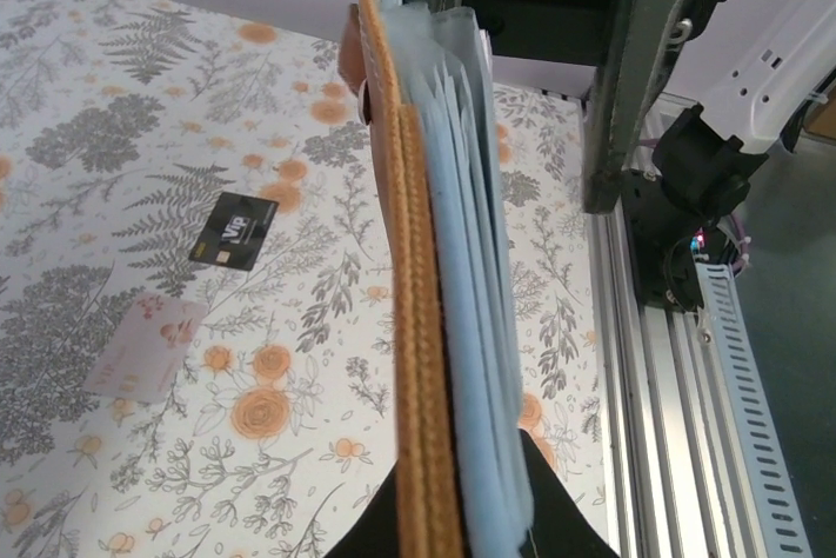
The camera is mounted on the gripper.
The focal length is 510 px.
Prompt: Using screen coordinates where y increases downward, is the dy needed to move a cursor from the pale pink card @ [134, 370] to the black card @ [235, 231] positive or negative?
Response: negative

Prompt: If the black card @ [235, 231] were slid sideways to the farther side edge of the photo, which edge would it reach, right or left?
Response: right

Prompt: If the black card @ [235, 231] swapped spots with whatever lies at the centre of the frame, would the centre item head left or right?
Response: left

